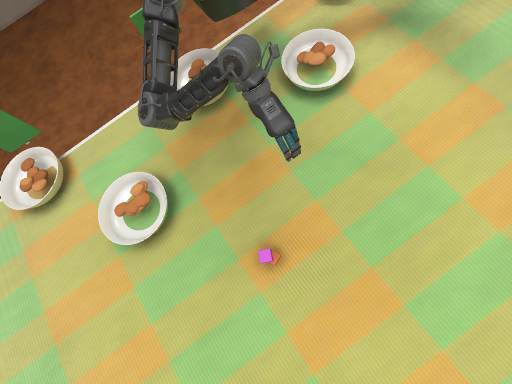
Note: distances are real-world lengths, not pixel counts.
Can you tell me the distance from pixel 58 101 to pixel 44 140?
37.9 centimetres

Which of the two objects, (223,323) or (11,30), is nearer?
(223,323)

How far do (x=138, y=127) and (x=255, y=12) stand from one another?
5.721ft

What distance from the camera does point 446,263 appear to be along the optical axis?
2.403 feet

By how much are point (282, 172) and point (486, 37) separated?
86.5cm

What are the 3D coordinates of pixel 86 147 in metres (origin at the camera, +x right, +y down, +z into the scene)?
(-0.705, -0.185, 1.061)

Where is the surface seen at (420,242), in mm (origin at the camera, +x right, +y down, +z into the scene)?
(489, 150, 758)

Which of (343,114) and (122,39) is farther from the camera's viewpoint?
(122,39)

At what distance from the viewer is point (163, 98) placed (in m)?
0.673

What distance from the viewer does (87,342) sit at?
0.841m

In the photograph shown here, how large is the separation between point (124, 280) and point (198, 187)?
0.406 metres

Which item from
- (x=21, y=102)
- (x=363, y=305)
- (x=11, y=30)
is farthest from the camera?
(x=11, y=30)

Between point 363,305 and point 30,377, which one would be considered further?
point 30,377

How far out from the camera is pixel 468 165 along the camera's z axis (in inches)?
31.28

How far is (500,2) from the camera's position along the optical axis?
929 mm

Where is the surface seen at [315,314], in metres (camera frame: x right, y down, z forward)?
(0.175, 0.361, 0.752)

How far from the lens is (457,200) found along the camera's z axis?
77.3 cm

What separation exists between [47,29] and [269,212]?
3204 mm

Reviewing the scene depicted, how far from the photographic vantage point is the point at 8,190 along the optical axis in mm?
1024

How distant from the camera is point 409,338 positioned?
69.8 centimetres

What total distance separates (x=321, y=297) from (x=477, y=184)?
0.585 meters

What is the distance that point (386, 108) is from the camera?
890mm

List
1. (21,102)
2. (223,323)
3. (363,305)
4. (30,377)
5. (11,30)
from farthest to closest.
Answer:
(11,30), (21,102), (30,377), (223,323), (363,305)
